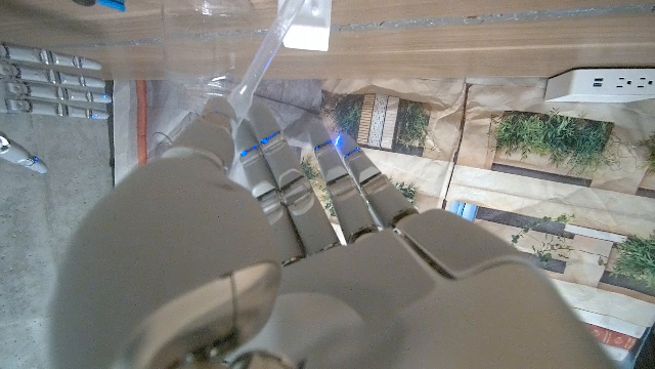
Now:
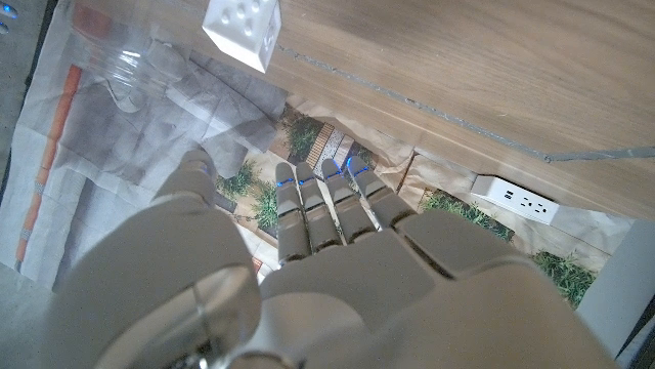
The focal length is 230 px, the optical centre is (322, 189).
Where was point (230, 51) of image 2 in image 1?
[297, 42]
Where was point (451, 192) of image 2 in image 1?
[522, 108]
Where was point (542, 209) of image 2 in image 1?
[647, 82]
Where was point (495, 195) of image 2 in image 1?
[581, 89]
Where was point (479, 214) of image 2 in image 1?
[562, 120]
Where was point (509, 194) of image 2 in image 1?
[598, 81]
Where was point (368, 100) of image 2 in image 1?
[416, 44]
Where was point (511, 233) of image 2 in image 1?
[609, 125]
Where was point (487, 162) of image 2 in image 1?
[562, 54]
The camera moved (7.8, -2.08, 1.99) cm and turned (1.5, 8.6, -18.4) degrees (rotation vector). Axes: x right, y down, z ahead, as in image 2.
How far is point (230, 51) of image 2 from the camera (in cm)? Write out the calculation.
Match in image 1: (297, 42)
Lens distortion: small, but non-square pixels can throw off triangulation
Estimated depth ≈ 24.0 cm
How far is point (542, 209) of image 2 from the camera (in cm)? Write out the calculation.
Match in image 1: (647, 82)
Lens distortion: small, but non-square pixels can throw off triangulation
Estimated depth ≈ 47.5 cm
